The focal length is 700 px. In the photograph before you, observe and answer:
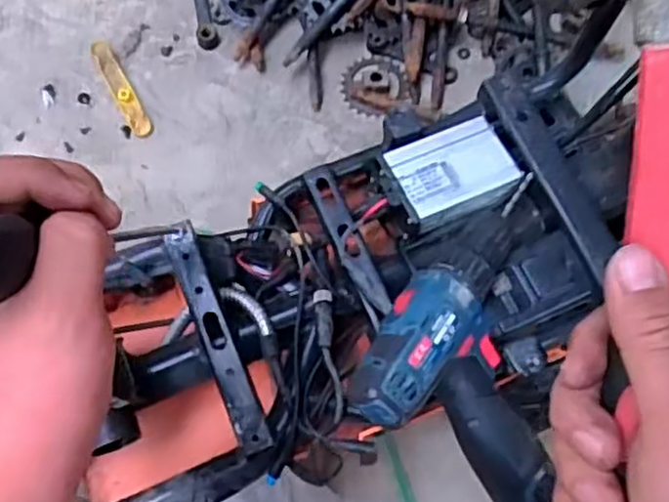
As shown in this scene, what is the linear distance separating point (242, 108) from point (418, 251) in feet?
1.456

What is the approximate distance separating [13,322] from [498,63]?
82.1cm

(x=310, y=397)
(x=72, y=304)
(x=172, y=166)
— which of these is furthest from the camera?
(x=172, y=166)

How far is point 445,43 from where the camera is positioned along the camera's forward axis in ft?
3.075

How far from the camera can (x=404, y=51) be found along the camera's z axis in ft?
3.035

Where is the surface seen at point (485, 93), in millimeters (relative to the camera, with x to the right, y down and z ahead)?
(132, -137, 611)

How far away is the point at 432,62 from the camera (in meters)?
0.926

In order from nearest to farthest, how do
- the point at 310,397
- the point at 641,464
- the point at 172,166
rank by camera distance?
1. the point at 641,464
2. the point at 310,397
3. the point at 172,166

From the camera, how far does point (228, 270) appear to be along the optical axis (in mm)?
560

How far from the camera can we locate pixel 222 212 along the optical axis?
87.8 centimetres

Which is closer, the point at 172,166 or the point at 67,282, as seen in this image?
the point at 67,282

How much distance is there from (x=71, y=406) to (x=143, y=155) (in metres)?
0.695

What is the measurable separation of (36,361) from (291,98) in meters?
0.728

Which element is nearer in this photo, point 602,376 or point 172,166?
point 602,376

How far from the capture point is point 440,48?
927 mm

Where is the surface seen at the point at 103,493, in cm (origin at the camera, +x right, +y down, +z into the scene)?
(-19.1, 20.0, 57.8)

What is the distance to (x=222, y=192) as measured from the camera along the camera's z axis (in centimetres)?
88.8

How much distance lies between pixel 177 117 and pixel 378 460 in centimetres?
50.2

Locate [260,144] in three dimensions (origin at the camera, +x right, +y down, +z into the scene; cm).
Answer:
(-9.6, -13.9, 91.4)

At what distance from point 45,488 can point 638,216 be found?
23.4cm

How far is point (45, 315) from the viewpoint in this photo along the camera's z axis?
24.4cm

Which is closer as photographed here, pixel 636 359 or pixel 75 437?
pixel 636 359

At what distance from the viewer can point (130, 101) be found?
0.919 metres
